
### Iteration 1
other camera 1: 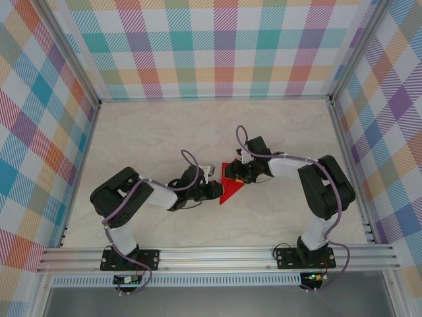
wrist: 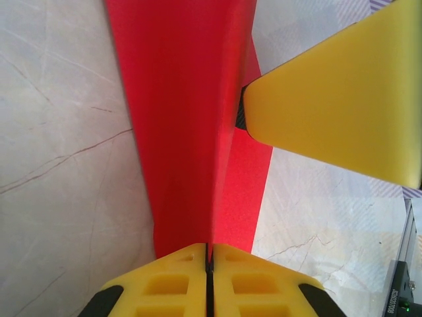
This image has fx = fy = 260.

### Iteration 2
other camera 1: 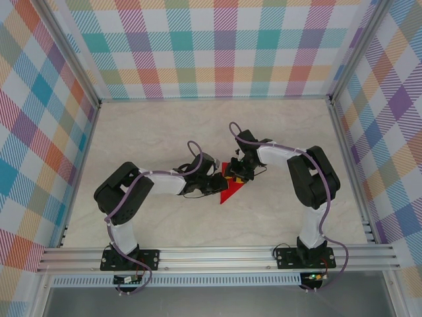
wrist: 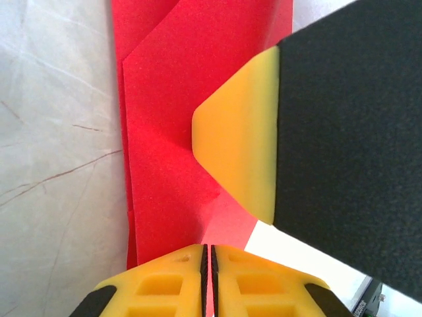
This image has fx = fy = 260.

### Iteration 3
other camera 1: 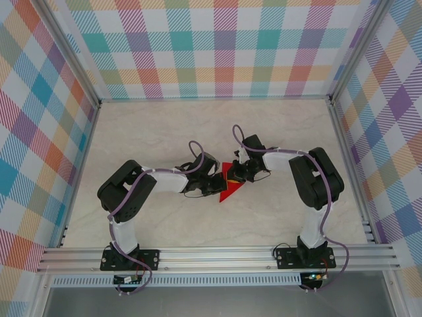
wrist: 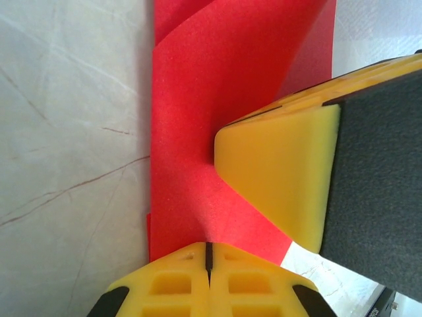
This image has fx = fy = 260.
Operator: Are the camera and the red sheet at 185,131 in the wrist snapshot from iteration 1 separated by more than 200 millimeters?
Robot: no
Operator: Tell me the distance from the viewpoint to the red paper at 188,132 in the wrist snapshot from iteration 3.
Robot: 75 millimeters
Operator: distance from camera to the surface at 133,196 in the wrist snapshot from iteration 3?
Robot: 71 millimeters
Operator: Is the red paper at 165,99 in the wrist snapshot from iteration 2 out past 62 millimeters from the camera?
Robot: yes
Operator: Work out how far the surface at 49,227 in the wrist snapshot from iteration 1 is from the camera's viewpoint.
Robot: 70 millimeters
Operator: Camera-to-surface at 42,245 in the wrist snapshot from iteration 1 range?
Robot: 68 millimeters
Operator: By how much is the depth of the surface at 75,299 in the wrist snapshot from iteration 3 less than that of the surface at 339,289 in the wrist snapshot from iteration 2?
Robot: 211 millimeters
